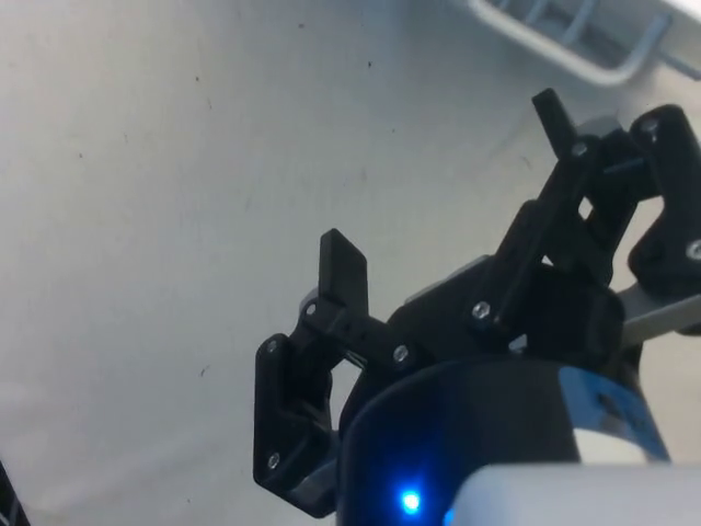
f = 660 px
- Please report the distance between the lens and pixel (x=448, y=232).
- 22.3 inches
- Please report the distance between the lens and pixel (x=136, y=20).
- 19.6 inches
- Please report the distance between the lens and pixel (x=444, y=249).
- 22.5 inches
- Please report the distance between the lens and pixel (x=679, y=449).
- 26.1 inches
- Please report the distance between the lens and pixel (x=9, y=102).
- 20.7 inches
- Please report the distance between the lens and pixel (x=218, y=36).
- 19.7 inches
